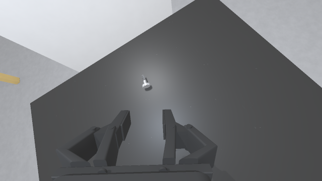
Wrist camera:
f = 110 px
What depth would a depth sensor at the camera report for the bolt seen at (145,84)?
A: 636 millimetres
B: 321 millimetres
B: 321 millimetres

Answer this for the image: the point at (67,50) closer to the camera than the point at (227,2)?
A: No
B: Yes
B: Yes

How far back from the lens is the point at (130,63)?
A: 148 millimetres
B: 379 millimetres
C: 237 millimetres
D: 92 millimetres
B: 379 millimetres

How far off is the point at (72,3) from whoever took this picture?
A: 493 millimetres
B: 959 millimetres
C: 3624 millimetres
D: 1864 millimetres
A: 493 millimetres

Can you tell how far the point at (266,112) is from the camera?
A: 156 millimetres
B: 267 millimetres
B: 267 millimetres

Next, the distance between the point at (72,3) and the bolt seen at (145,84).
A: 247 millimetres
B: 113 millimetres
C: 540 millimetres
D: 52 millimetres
C: 540 millimetres

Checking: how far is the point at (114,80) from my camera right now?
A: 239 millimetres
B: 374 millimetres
B: 374 millimetres

